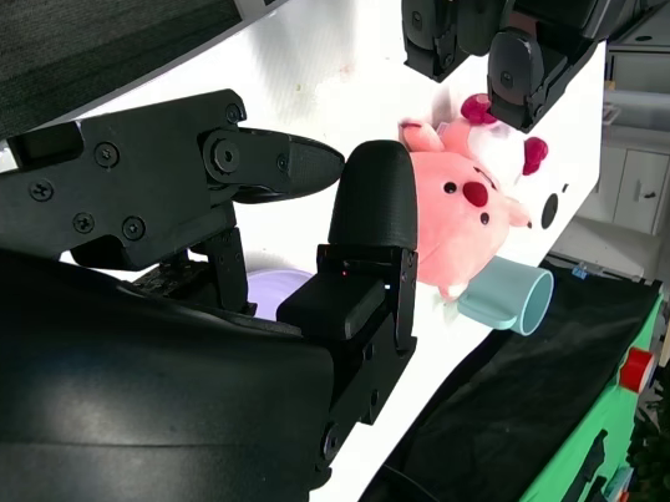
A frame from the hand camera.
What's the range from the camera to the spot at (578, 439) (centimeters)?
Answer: About 84.6 centimeters
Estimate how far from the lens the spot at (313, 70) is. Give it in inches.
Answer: About 13.4 inches
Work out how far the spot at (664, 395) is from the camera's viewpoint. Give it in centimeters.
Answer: About 252.5 centimeters
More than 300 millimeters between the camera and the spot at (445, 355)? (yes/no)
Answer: Yes
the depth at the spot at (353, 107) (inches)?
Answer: About 15.0 inches
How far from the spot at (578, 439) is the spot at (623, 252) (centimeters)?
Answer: About 118.4 centimeters
